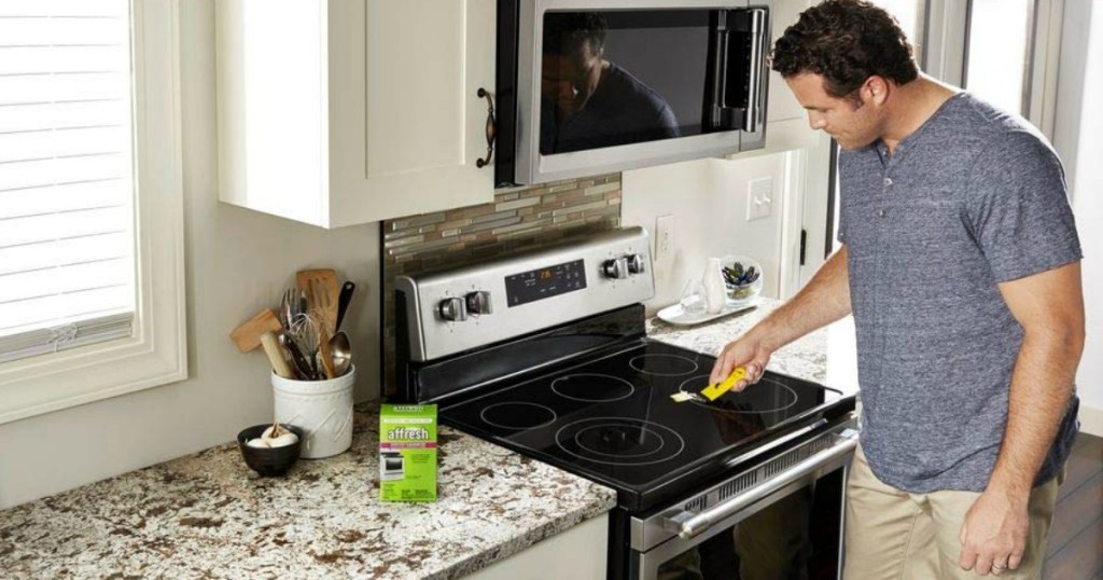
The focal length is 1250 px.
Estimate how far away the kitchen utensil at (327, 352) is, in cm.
205.7
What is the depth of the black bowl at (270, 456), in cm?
193.6
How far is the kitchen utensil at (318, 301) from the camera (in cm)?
212.5
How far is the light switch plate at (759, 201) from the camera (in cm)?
318.2
